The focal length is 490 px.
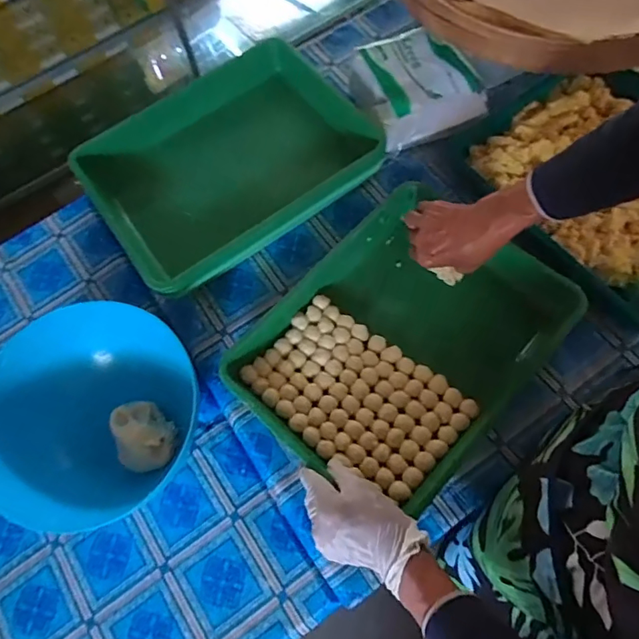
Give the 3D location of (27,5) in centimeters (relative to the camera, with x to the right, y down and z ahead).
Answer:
(-66.2, -71.2, 109.9)

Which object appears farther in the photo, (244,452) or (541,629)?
(244,452)

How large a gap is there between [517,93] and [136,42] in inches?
39.70

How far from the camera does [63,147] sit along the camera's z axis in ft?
4.285

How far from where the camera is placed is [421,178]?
678 millimetres

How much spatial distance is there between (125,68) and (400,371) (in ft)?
3.911

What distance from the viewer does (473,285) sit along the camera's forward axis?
59.4 cm

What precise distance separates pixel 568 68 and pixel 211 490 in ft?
2.168

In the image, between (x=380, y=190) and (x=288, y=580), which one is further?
(x=380, y=190)

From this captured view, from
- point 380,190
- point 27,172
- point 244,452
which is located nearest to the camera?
point 244,452

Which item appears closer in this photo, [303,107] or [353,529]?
[353,529]

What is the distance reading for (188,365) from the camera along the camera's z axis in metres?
0.569

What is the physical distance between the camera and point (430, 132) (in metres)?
0.660

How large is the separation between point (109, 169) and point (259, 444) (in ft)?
1.429

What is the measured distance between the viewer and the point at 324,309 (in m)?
0.595

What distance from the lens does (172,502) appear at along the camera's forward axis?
57.8 cm

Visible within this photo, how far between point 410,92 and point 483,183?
0.539 feet

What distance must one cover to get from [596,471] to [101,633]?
0.525 meters

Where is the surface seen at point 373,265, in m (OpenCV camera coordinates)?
(0.069, -0.070, 0.623)

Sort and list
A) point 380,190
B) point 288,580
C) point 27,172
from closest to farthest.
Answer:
point 288,580 < point 380,190 < point 27,172

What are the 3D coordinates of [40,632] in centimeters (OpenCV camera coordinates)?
(-30.6, 34.4, 53.2)

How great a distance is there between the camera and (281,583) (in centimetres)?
53.3

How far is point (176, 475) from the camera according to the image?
588 mm
